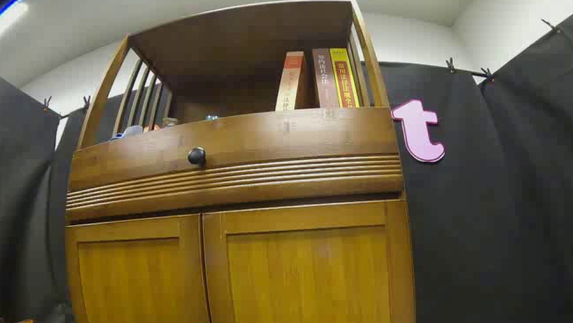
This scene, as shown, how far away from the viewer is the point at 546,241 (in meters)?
0.657

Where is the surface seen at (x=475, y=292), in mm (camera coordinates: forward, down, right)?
(721, 484, 672)

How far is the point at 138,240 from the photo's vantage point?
36.1cm

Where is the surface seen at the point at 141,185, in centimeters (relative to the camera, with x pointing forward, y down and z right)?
(39.2, 2.8, -22.2)

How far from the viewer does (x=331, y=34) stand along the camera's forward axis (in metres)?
0.716

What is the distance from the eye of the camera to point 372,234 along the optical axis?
0.335 meters

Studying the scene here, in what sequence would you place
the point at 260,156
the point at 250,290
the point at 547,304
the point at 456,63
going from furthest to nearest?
the point at 456,63
the point at 547,304
the point at 260,156
the point at 250,290

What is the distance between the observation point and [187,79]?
35.94 inches

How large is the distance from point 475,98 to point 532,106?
0.278m

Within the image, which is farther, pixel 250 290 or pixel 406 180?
pixel 406 180

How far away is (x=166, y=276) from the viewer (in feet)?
1.129

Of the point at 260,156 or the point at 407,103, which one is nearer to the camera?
the point at 260,156

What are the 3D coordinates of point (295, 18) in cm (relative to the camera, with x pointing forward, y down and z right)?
(66.3, -44.3, 1.2)

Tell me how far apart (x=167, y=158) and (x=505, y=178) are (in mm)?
1144

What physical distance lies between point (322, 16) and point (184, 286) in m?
0.742

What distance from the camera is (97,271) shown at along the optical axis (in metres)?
0.347

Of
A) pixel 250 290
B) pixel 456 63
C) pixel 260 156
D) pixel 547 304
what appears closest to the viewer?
pixel 250 290

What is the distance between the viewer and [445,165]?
0.924 metres

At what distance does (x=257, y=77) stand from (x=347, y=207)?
2.367 ft

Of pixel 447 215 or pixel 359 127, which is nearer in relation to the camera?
pixel 359 127

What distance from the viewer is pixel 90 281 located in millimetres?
342

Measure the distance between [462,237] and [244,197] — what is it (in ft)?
2.737

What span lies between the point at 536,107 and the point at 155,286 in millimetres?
1363
